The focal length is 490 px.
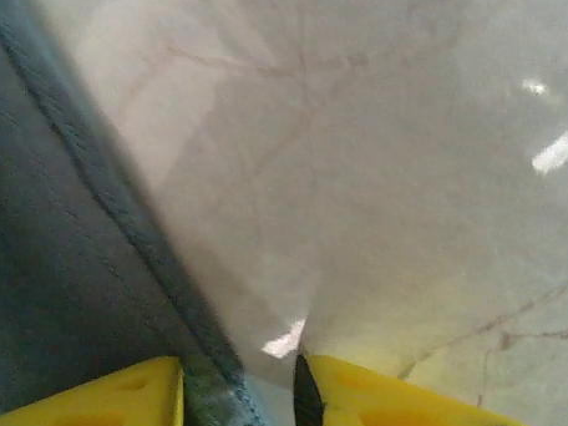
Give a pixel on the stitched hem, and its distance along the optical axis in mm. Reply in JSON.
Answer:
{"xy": [82, 171], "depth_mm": 75}

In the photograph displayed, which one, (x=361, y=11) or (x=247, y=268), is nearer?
(x=361, y=11)

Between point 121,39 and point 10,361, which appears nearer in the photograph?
point 121,39

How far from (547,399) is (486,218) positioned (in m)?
0.037

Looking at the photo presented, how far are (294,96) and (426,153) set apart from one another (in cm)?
2.0

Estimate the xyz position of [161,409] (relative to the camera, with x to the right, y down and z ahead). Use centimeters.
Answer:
(-1.8, 2.9, 7.2)

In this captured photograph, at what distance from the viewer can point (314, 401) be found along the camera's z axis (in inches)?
3.02

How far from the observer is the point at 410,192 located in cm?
7.3

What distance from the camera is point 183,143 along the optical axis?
0.242 ft

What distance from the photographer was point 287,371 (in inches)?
3.67

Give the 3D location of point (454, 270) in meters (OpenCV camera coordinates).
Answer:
(0.026, 0.009, 0.078)

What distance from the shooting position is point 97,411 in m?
0.070

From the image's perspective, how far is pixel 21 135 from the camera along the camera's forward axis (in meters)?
0.071

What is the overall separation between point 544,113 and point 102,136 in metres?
0.063

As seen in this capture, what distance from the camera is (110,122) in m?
0.073

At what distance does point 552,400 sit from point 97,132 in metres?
0.087

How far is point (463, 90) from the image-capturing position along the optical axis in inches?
2.58
